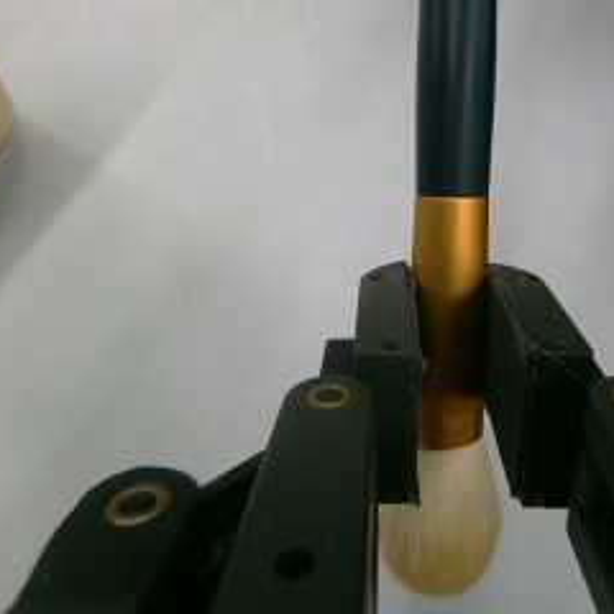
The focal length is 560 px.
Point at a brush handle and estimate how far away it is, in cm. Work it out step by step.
Pixel: (456, 31)
Edge pixels: (418, 98), (492, 98)
Apparent size = 492 - 418 = 74 px
Real size ~ 1.1 cm
Distance from the camera = focal length * real size / apparent size = 560 * 1.1 / 74 = 8.3 cm
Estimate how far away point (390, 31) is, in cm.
27.2
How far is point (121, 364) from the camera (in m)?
0.193
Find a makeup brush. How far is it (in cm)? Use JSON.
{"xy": [438, 535], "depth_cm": 9.3}
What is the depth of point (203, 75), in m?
0.243
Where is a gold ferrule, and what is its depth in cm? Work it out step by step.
Pixel: (448, 259)
Edge pixels: (450, 198), (450, 446)
Apparent size = 446 - 198 = 248 px
Real size ~ 4.1 cm
Distance from the camera = focal length * real size / apparent size = 560 * 4.1 / 248 = 9.3 cm
